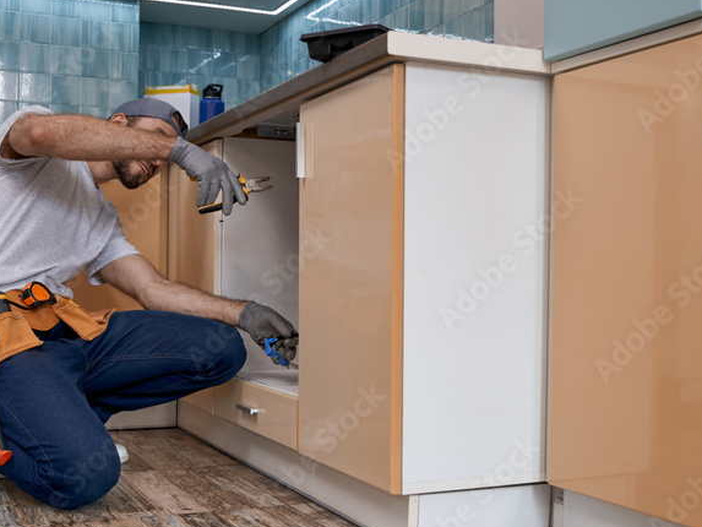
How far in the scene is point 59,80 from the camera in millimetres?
3841

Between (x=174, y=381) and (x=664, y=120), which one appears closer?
(x=664, y=120)

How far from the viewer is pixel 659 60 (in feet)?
4.85

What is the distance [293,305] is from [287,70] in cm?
154

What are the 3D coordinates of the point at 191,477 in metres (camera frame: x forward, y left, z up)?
(2.28, 0.39, -0.53)

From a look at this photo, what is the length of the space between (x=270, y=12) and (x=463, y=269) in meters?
2.58

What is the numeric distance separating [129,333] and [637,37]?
57.8 inches

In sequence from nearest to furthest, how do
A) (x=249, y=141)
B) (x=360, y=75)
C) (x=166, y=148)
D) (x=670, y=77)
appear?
(x=670, y=77) < (x=360, y=75) < (x=166, y=148) < (x=249, y=141)

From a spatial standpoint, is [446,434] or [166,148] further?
[166,148]

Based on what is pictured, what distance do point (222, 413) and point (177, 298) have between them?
1.11ft

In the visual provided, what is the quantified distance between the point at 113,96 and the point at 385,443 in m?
2.68

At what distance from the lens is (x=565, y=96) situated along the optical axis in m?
1.70

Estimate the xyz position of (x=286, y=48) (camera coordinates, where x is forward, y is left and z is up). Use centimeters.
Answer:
(393, 27, 90)

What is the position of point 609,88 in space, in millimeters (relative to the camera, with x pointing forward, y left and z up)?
(1586, -442, 298)

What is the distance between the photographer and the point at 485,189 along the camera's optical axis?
5.55 feet

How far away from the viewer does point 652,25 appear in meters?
1.48

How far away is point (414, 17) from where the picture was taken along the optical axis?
9.51 feet

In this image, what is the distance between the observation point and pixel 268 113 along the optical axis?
2.17 m

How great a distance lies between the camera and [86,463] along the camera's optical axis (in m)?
1.91

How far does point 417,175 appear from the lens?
1.63m

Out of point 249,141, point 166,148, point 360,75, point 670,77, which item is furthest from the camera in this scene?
point 249,141

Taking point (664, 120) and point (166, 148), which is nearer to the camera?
point (664, 120)

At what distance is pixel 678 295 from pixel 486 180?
0.43 meters
